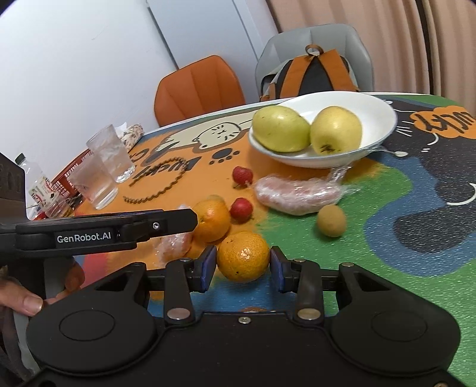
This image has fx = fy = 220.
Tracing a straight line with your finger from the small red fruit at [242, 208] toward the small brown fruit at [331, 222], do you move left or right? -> Right.
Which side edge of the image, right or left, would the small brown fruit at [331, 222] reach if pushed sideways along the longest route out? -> Left.
